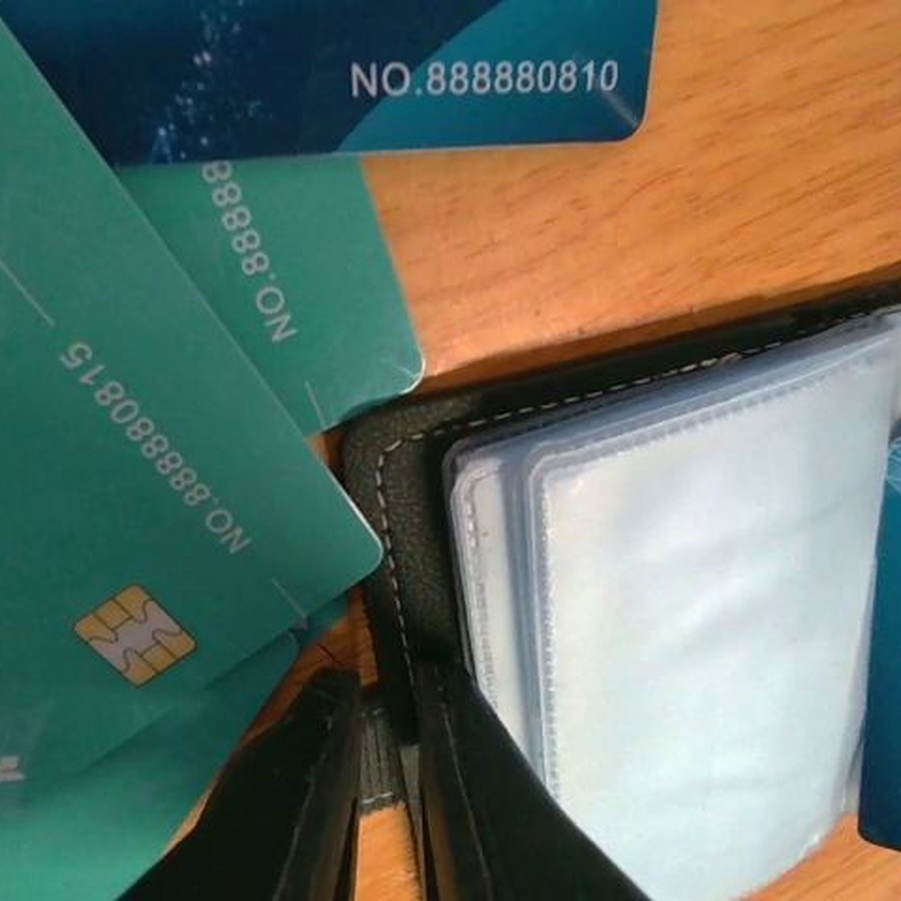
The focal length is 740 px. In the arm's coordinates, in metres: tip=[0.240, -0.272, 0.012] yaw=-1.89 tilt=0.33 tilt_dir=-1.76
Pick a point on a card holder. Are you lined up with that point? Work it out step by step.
Card holder: pixel (393, 472)
Spot straight below the gripper: (391, 705)
Gap right in the image: about 0.000 m
Gap up in the image: about 0.035 m
Image right, in the arm's axes = (cos(yaw), sin(yaw)) = (cos(-1.89), sin(-1.89)) = (-0.314, -0.949)
Image up, in the arm's axes = (-sin(yaw), cos(yaw)) = (0.949, -0.314)
Move = gap right * image right + gap up * image up = 0.000 * (-0.314, -0.949) + 0.035 * (0.949, -0.314) = (0.033, -0.011) m
Goal = tip + move = (0.240, -0.272) + (0.033, -0.011) = (0.273, -0.283) m
Length of the move = sqrt(0.033^2 + (-0.011)^2) = 0.035 m
Lined up (within 0.02 m)? 0.035 >= 0.02, so no
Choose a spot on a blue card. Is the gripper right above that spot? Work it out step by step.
Blue card: pixel (357, 76)
Spot straight below the gripper: (391, 705)
Gap right in the image: about -0.003 m
Gap up in the image: about 0.074 m
Image right, in the arm's axes = (cos(yaw), sin(yaw)) = (cos(-1.89), sin(-1.89)) = (-0.314, -0.949)
Image up, in the arm's axes = (-sin(yaw), cos(yaw)) = (0.949, -0.314)
Move = gap right * image right + gap up * image up = -0.003 * (-0.314, -0.949) + 0.074 * (0.949, -0.314) = (0.071, -0.020) m
Goal = tip + move = (0.240, -0.272) + (0.071, -0.020) = (0.311, -0.292) m
Length of the move = sqrt(0.071^2 + (-0.020)^2) = 0.074 m
Lined up (within 0.02 m)? 0.074 >= 0.02, so no
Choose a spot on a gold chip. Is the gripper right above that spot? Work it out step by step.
Gold chip: pixel (136, 635)
Spot straight below the gripper: (391, 705)
Gap right in the image: about -0.030 m
Gap up in the image: about 0.020 m
Image right, in the arm's axes = (cos(yaw), sin(yaw)) = (cos(-1.89), sin(-1.89)) = (-0.314, -0.949)
Image up, in the arm's axes = (-sin(yaw), cos(yaw)) = (0.949, -0.314)
Move = gap right * image right + gap up * image up = -0.030 * (-0.314, -0.949) + 0.020 * (0.949, -0.314) = (0.028, 0.022) m
Goal = tip + move = (0.240, -0.272) + (0.028, 0.022) = (0.268, -0.250) m
Length of the move = sqrt(0.028^2 + 0.022^2) = 0.036 m
Lined up (within 0.02 m)? 0.036 >= 0.02, so no
